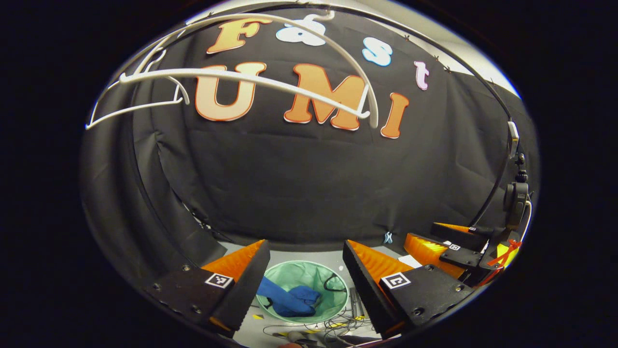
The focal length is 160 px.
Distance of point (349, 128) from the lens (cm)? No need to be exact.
The range from the camera to point (349, 128) is 64 cm.
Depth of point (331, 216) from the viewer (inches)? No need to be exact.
The z-distance from the camera to point (331, 216) is 36 in.
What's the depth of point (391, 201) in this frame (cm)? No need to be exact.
From the lens, point (391, 201) is about 88 cm away.
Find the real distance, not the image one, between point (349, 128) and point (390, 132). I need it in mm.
The 3D distance between point (349, 128) and point (390, 132) comes to 241 mm.
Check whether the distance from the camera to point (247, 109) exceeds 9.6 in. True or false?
true
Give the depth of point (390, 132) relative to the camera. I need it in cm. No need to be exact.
From the lens, point (390, 132) is about 68 cm away.
